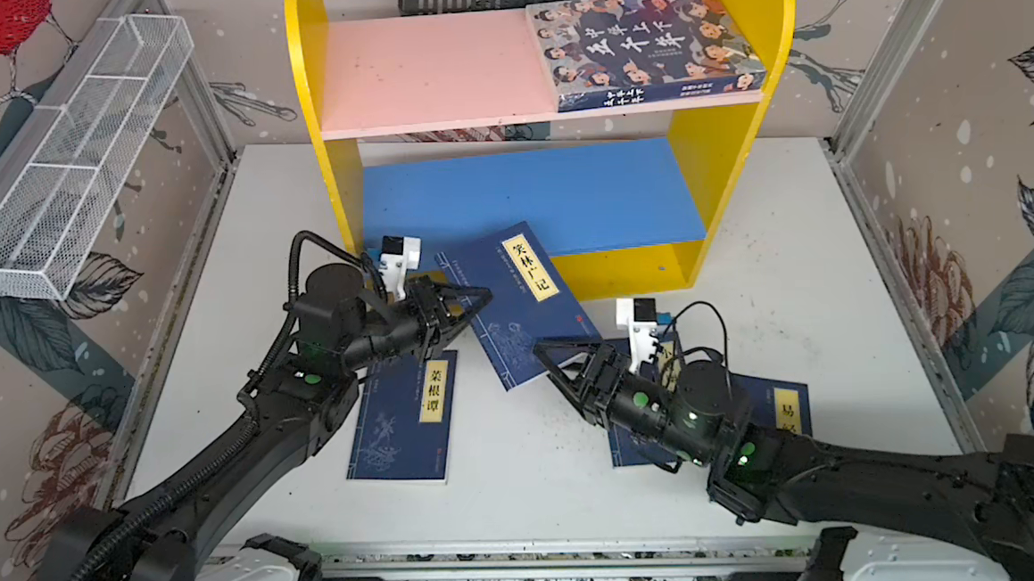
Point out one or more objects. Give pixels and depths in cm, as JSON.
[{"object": "colourful portrait cover book", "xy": [657, 46], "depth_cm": 73.4}, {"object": "white wire mesh basket", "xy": [40, 234], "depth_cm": 71.5}]
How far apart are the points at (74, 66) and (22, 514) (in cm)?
54.7
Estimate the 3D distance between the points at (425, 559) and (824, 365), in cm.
62.1
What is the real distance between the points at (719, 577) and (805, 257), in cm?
53.0
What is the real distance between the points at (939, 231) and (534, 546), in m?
0.775
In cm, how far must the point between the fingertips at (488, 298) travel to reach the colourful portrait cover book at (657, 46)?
35.2
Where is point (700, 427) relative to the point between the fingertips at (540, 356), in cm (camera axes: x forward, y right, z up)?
-14.3, 14.1, -3.2
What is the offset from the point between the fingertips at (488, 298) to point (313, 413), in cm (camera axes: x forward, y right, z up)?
-17.9, -15.7, -7.9
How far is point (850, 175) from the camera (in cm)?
124.3
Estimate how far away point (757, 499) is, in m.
0.608
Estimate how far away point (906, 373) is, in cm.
93.9
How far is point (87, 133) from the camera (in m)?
0.821
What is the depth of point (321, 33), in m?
0.797
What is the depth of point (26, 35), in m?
0.786
